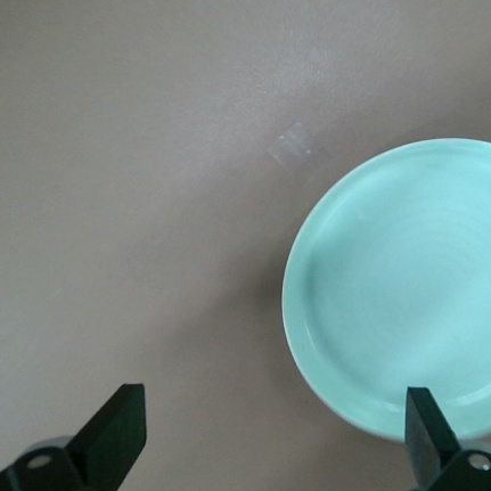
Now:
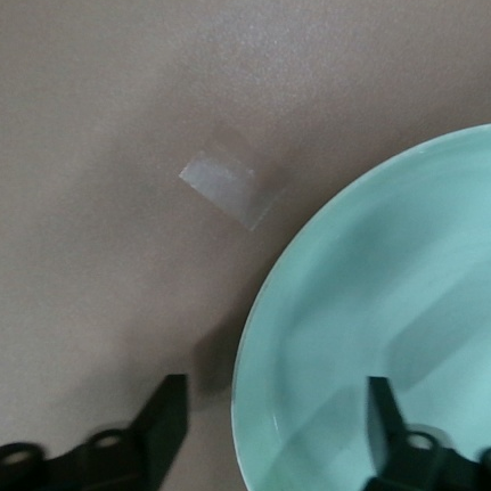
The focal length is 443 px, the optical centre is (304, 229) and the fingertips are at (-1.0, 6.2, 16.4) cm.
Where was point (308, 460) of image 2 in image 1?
[320, 332]
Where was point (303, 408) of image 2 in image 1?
[322, 301]
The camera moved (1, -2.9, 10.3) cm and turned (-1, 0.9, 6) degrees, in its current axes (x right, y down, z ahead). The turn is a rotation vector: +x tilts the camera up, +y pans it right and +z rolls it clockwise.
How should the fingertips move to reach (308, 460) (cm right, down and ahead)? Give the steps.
Same point in image 1: (320, 332)
Lens distortion: small
With the camera's turn undone = (320, 332) rotated by (1, -0.9, -6) degrees = (323, 322)
Shift in y = 322 - 460 = -138 px
Pixels from centre = 322 - 229 = 93 px
Depth = (focal length · move down - pixels from centre · move ahead) / shift = (443 · (-2.9) - 93 · 10.3) / (-138) = (-1284.7 - 957.9) / (-138) = -2242.6 / (-138) = 16.3 cm
Right of the camera = (x - centre x) · depth / focal length = (308 - 304) · 16.3 / 443 = 0.1 cm
Down from the camera = (y - centre y) · depth / focal length = (460 - 229) · 16.3 / 443 = 8.5 cm
From the fingertips = (right, down, depth) - fingertips = (0.1, 8.5, 16.3) - (-1.0, 6.2, 16.4) = (1.1, 2.3, -0.1) cm
Would the fingertips close on that exact spot? no
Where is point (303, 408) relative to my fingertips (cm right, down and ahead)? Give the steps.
Same point in image 1: (322, 301)
Lens distortion: small
With the camera's turn undone = (322, 301) rotated by (1, -0.9, -6) degrees = (322, 291)
Shift in y = 291 - 408 = -117 px
Pixels from centre = 291 - 229 = 62 px
Depth = (focal length · move down - pixels from centre · move ahead) / shift = (443 · (-2.9) - 62 · 10.3) / (-117) = (-1284.7 - 638.6) / (-117) = -1923.3 / (-117) = 16.4 cm
Right of the camera = (x - centre x) · depth / focal length = (303 - 304) · 16.4 / 443 = 0.0 cm
Down from the camera = (y - centre y) · depth / focal length = (408 - 229) · 16.4 / 443 = 6.6 cm
From the fingertips = (right, down, depth) - fingertips = (0.0, 6.6, 16.4) - (-1.0, 6.2, 16.4) = (1.0, 0.4, 0.0) cm
Would the fingertips close on that exact spot? yes
